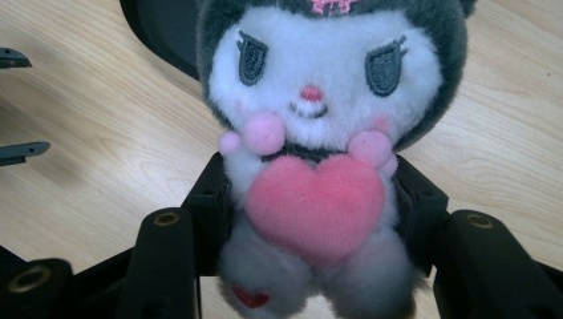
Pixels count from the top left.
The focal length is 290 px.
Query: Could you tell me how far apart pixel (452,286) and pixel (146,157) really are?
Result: The distance is about 10.4 inches.
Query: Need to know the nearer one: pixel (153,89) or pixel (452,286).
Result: Pixel (452,286) is closest.
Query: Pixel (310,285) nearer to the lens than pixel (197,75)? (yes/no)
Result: yes
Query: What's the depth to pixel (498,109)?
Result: It's roughly 9.8 inches from the lens.
